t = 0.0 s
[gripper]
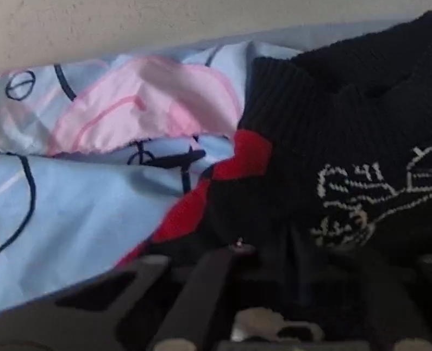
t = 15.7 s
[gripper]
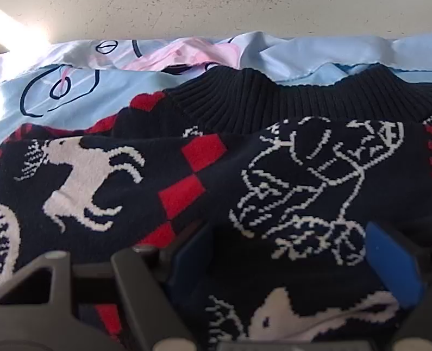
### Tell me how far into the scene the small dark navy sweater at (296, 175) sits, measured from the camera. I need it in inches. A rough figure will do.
Its depth is about 7 in.

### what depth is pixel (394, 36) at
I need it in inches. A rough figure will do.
Its depth is about 14 in.

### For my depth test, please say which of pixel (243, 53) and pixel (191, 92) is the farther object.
Pixel (243, 53) is the farther one.

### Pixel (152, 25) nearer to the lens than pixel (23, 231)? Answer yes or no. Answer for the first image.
No

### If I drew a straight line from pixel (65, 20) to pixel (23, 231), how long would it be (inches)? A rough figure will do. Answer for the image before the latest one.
Somewhere around 5 in.

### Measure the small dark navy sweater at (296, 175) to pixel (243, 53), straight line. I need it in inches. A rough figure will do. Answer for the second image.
Straight line: 6 in.

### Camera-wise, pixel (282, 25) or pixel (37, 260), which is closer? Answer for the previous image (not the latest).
Pixel (37, 260) is nearer the lens.

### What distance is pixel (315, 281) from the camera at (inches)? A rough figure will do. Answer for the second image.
I'd estimate 5 in.

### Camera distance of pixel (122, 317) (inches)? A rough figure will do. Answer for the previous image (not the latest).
I'd say 3 in.

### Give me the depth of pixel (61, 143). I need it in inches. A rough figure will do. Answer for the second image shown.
It's 8 in away.

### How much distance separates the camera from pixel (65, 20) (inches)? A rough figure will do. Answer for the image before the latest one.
Its depth is about 9 in.

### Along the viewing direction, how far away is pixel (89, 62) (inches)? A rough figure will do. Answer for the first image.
Close to 9 in.

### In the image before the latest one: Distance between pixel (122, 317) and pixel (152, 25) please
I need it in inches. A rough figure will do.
That's roughly 8 in.

